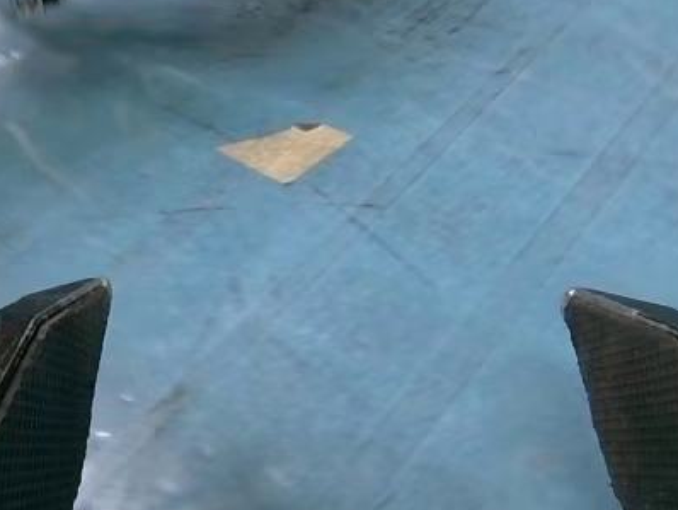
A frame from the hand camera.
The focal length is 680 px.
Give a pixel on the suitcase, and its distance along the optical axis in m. This image doesn't seem to have a suitcase in it.
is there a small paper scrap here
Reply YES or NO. YES
